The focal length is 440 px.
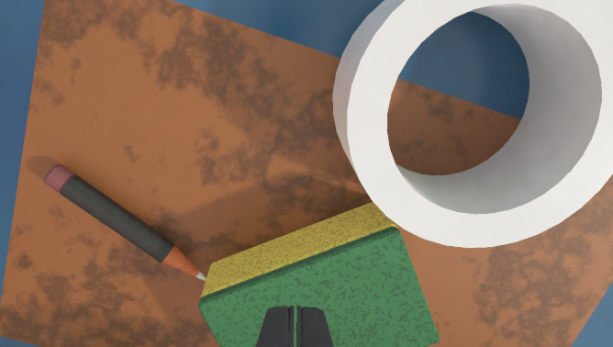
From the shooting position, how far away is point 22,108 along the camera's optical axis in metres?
0.20

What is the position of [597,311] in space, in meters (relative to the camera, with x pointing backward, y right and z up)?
(-0.249, 0.158, -0.075)

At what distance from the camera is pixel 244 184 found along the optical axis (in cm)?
21.6

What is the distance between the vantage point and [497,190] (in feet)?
0.63

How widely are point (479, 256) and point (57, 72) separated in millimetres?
226

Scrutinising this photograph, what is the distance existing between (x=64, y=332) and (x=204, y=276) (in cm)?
9.1

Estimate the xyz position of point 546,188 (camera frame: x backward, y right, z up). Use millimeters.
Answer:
(-175, 91, -6)

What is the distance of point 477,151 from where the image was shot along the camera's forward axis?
0.22 m

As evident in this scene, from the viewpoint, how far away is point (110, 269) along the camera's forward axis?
8.94 inches

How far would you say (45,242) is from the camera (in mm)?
220

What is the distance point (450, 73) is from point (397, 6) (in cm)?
6.6

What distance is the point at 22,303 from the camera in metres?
0.23

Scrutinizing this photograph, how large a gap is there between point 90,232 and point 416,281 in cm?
16.2

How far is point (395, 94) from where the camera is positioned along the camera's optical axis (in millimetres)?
207

